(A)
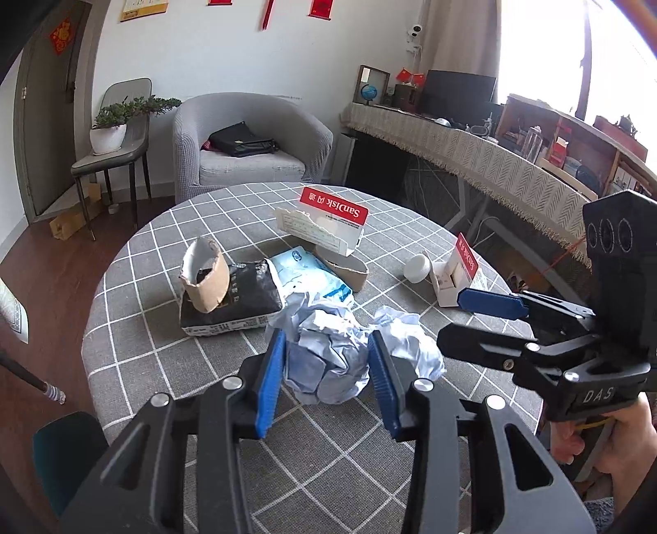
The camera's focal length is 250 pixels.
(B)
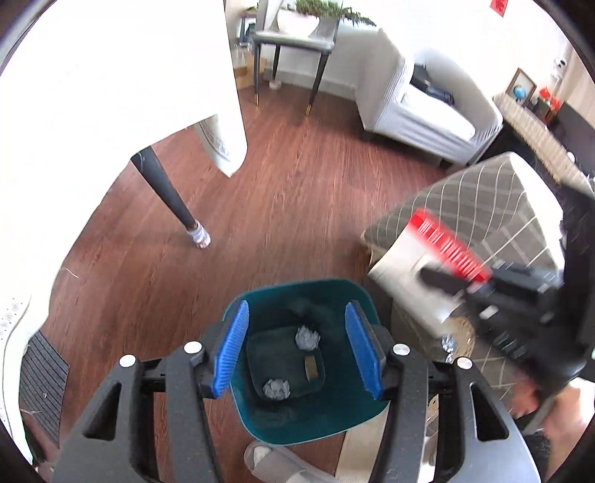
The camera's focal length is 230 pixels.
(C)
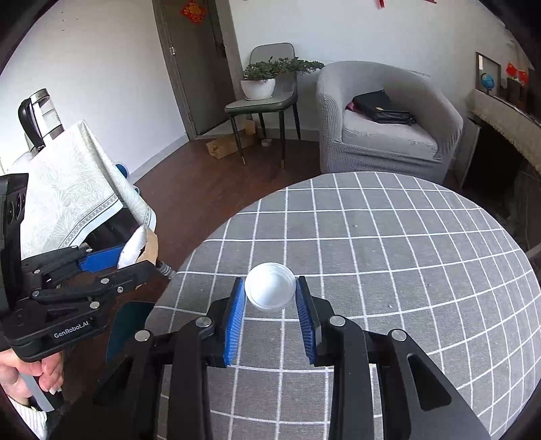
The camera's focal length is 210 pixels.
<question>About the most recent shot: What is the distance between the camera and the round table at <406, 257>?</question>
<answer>approximately 6.6 inches</answer>
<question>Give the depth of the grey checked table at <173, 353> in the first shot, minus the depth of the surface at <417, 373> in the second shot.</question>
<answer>3.3 inches</answer>
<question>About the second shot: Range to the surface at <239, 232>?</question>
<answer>approximately 26.6 inches</answer>
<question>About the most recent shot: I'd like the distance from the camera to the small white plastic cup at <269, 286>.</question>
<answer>approximately 4.6 inches</answer>
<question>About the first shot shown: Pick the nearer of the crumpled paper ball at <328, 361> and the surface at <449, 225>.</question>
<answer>the crumpled paper ball at <328, 361></answer>
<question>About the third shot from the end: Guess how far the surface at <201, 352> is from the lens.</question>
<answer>approximately 5.9 inches</answer>
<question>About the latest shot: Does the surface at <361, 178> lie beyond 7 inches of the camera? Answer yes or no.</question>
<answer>yes</answer>
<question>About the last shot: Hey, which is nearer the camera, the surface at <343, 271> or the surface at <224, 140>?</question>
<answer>the surface at <343, 271></answer>
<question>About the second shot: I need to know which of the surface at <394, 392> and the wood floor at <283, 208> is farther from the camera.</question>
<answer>the wood floor at <283, 208></answer>
